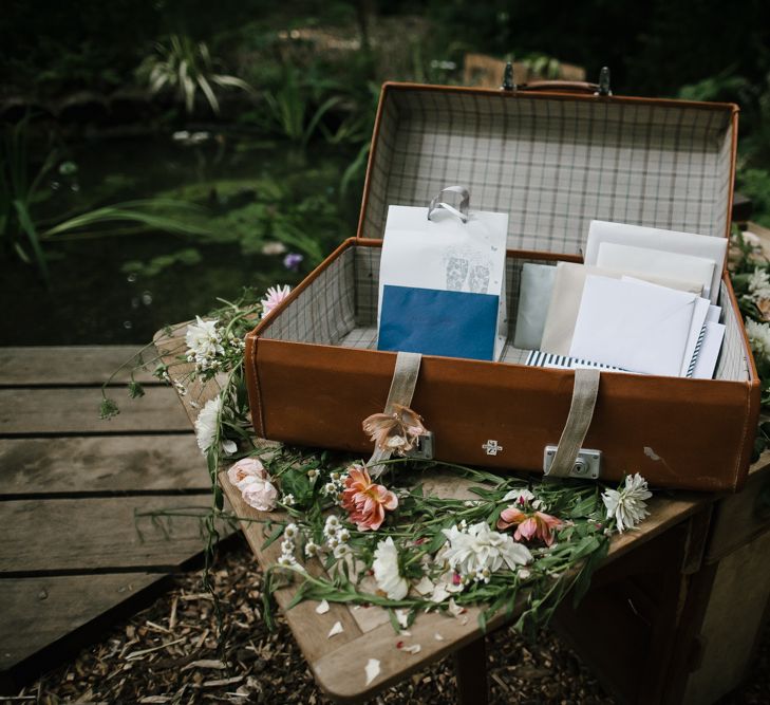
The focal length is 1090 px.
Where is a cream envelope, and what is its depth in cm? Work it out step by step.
Pixel: (571, 302)
Opposite edges: (546, 317), (696, 283)
Span in the image = √((696 − 546)² + (317 − 283)²) = 154 px
Real span ≈ 17.9 cm
Depth = focal length × real span ÷ span in the image = 1090 × 17.9 ÷ 154 = 126.7 cm
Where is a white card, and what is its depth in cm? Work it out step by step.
Pixel: (659, 243)
Opposite edges: (588, 230), (724, 257)
Span in the image = √((724 − 588)² + (257 − 230)²) = 139 px
Real span ≈ 16.2 cm
Depth = focal length × real span ÷ span in the image = 1090 × 16.2 ÷ 139 = 127.0 cm
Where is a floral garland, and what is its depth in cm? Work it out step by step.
Pixel: (393, 515)
Opposite edges: (106, 396), (587, 582)
Span in the image = √((587 − 106)² + (582 − 396)²) = 516 px
Real span ≈ 49.3 cm
Depth = focal length × real span ÷ span in the image = 1090 × 49.3 ÷ 516 = 104.1 cm
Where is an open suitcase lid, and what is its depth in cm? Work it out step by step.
Pixel: (555, 162)
Opposite edges: (371, 152), (732, 171)
Span in the image = √((732 − 371)² + (171 − 152)²) = 361 px
Real span ≈ 47.7 cm
Depth = focal length × real span ÷ span in the image = 1090 × 47.7 ÷ 361 = 144.0 cm
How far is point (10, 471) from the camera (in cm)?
157.9
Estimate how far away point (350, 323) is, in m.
1.368
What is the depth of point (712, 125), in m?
1.387
